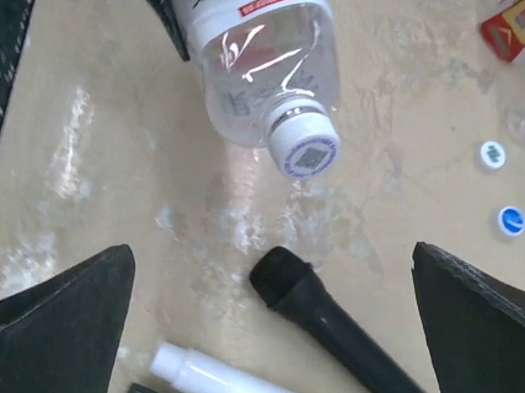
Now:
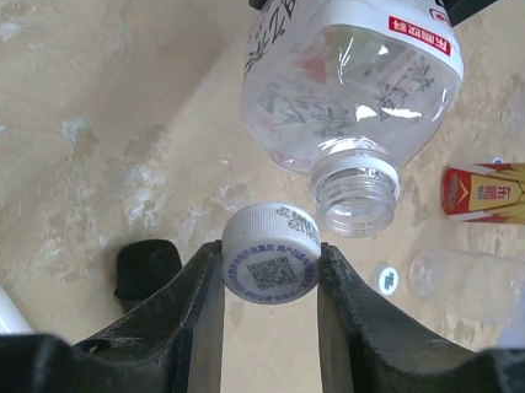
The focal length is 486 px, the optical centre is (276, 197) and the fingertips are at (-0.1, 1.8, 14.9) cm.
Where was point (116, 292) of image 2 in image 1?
[268, 306]
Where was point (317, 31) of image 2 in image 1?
[202, 55]
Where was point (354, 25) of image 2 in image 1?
[217, 35]
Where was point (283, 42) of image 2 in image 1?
[205, 72]
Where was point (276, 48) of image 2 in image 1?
[206, 78]
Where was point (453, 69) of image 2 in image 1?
[302, 3]
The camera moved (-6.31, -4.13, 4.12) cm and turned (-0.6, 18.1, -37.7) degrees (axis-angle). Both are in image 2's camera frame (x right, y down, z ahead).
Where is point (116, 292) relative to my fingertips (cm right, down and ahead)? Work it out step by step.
Match in image 1: (268, 306)
Lens distortion: small
With the camera's turn undone = (268, 306) rotated by (0.6, -18.1, 37.7) degrees = (49, 228)
Disparity in x = 49 - 116 = -67 px
Pixels from centre = 49 - 276 = -227 px
Depth = (focal length × move right - pixels from centre × move ahead) / disparity = (486 × (-6.31) - (-227) × 4.12) / (-67) = (-3066.66 - (-935.24)) / (-67) = -2131.42 / (-67) = 31.8 cm
Right of the camera = (x - centre x) × depth / focal length = (116 - 276) × 31.8 / 486 = -10.5 cm
Down from the camera = (y - centre y) × depth / focal length = (292 - 197) × 31.8 / 486 = 6.2 cm
Offset = (right, down, depth) - fingertips = (-10.5, 6.2, 31.8) - (-0.1, 1.8, 14.9) = (-10.4, 4.4, 16.9) cm
Would the fingertips close on that exact spot? no
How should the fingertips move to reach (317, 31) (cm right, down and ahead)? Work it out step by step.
Match in image 1: (202, 55)
Lens distortion: small
With the camera's turn undone = (202, 55) rotated by (0.6, -18.1, 37.7) degrees = (160, -28)
Disparity in x = 160 - 317 = -157 px
Pixels from centre = 160 - 276 = -116 px
Depth = (focal length × move right - pixels from centre × move ahead) / disparity = (486 × (-6.31) - (-116) × 4.12) / (-157) = (-3066.66 - (-477.92)) / (-157) = -2588.74 / (-157) = 16.5 cm
Right of the camera = (x - centre x) × depth / focal length = (317 - 276) × 16.5 / 486 = 1.4 cm
Down from the camera = (y - centre y) × depth / focal length = (31 - 197) × 16.5 / 486 = -5.6 cm
Offset = (right, down, depth) - fingertips = (1.4, -5.6, 16.5) - (-0.1, 1.8, 14.9) = (1.5, -7.4, 1.6) cm
Would the fingertips close on that exact spot? no
